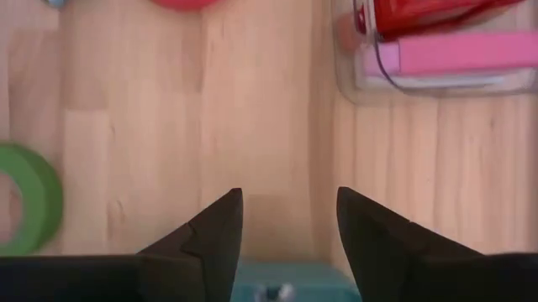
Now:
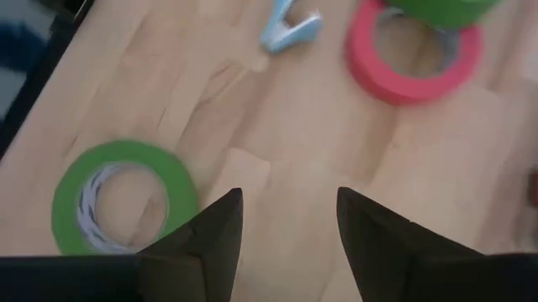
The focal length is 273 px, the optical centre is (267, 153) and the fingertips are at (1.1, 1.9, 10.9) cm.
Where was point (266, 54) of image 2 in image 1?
[55, 9]
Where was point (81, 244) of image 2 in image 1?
out of view
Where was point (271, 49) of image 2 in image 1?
[54, 2]
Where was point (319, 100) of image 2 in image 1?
[125, 33]
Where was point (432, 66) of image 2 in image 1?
out of view
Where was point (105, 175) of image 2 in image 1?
out of view
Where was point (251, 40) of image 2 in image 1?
[31, 2]
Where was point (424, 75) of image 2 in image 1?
out of view
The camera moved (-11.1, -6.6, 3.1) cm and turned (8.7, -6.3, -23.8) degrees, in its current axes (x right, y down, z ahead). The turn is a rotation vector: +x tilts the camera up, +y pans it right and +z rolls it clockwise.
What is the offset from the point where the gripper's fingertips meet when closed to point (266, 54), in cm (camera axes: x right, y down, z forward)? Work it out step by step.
Same point in image 1: (55, 9)
Lens distortion: small
Without the rotation = (55, 9) rotated by (-8.7, 6.3, 23.8) degrees = (169, 8)
Parallax in x = 169 - 266 = -97 px
Pixels from centre = 169 - 267 = -98 px
Depth = (focal length * move right - pixels from centre * move ahead) / parallax = (273 * (-11.1) - (-98) * 3.1) / (-97) = (-3030.3 - (-303.8)) / (-97) = -2726.5 / (-97) = 28.1 cm
Right of the camera = (x - centre x) * depth / focal length = (266 - 267) * 28.1 / 273 = -0.1 cm
Down from the camera = (y - centre y) * depth / focal length = (54 - 153) * 28.1 / 273 = -10.2 cm
Offset = (right, down, depth) - fingertips = (-0.1, -10.2, 28.1) - (1.1, 1.9, 10.9) = (-1.2, -12.1, 17.2) cm
Would closing now pinch that exact spot? no
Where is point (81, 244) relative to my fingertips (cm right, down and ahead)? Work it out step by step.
Same point in image 1: out of view, so can't triangulate
Depth: about 23.5 cm
Right of the camera: about -16.2 cm
Down from the camera: about 8.0 cm
Offset = (right, down, depth) - fingertips = (-16.2, 8.0, 23.5) - (1.1, 1.9, 10.9) = (-17.3, 6.1, 12.6) cm
Would closing now pinch that exact spot? no
